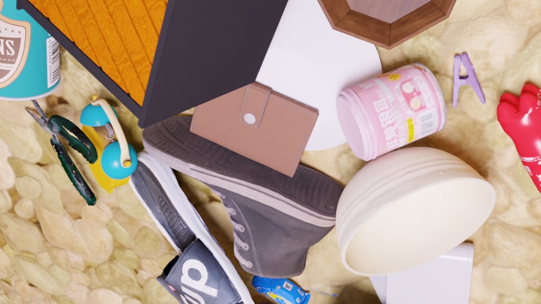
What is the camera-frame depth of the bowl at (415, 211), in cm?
55.2
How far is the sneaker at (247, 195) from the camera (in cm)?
64.4
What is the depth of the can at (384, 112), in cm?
51.4
